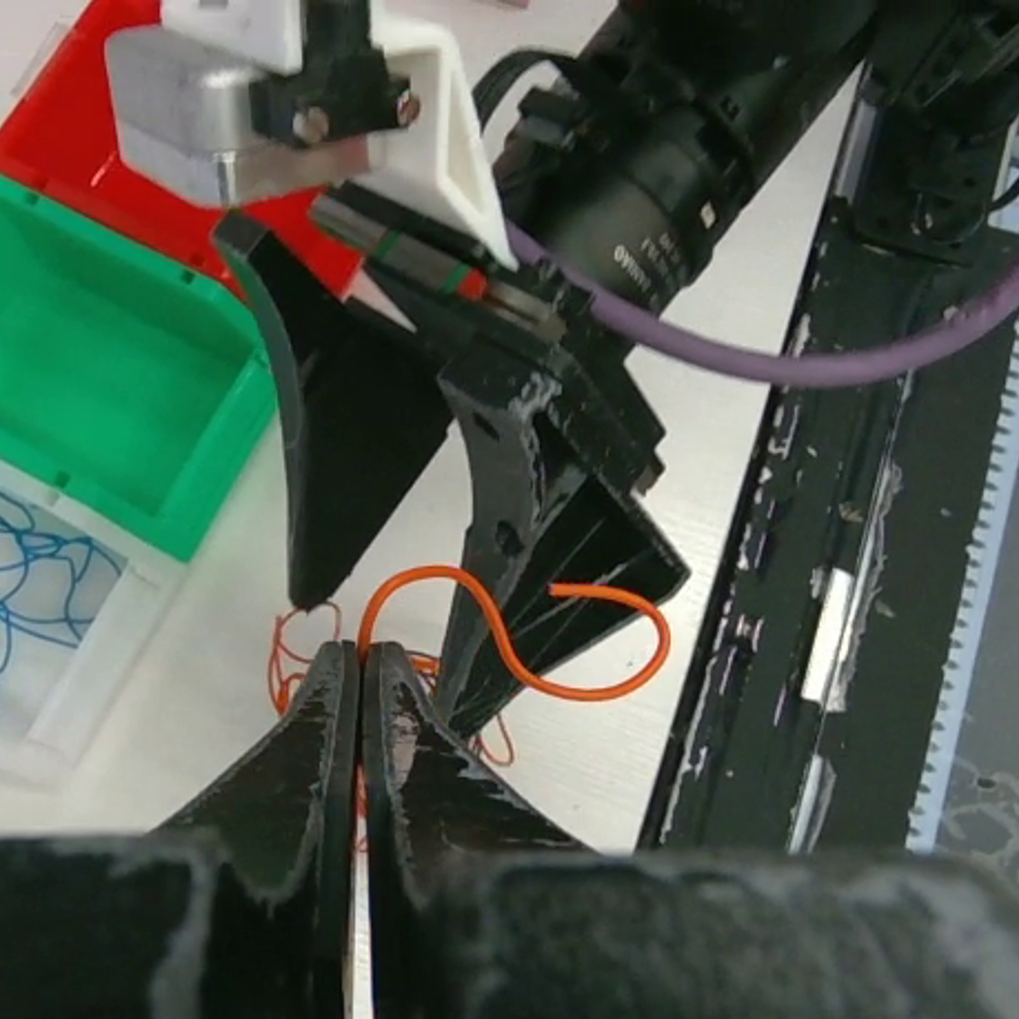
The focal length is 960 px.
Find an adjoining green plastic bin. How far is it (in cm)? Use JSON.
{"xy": [74, 354], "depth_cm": 52.4}
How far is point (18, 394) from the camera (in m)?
0.52
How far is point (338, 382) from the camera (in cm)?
26.3
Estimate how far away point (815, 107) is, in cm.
23.3
